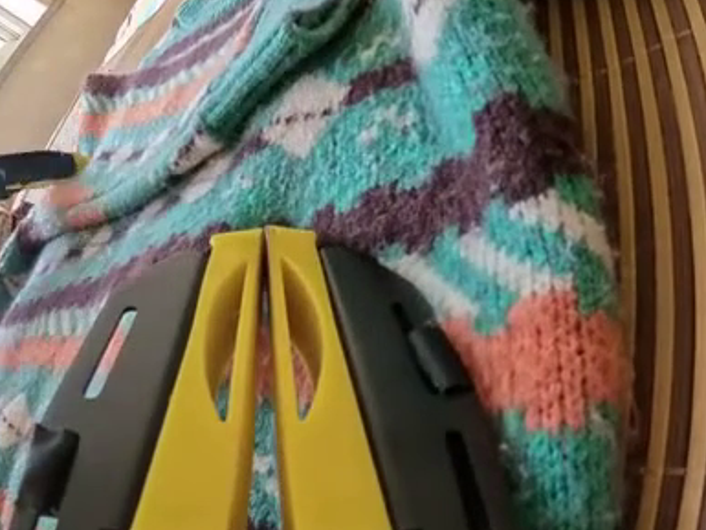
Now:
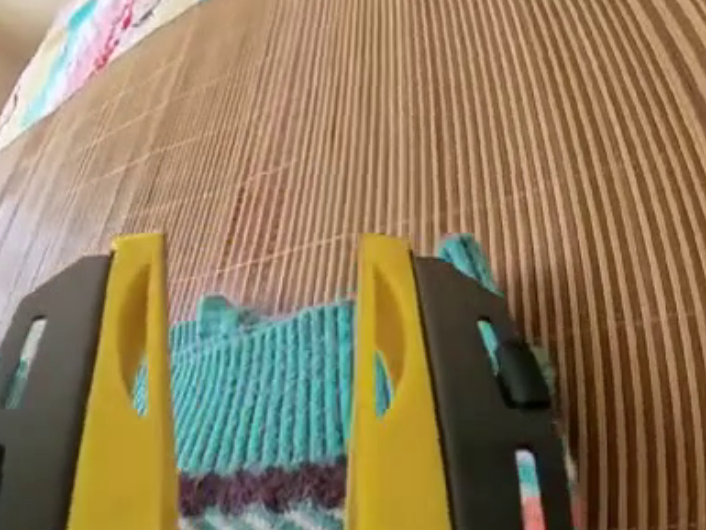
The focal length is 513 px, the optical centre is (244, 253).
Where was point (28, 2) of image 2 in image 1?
out of view
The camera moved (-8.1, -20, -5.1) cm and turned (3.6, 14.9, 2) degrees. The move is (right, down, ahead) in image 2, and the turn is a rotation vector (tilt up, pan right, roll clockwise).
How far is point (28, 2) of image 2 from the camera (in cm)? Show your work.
Match in image 1: out of view, so can't triangulate
Depth ~ 223.1 cm
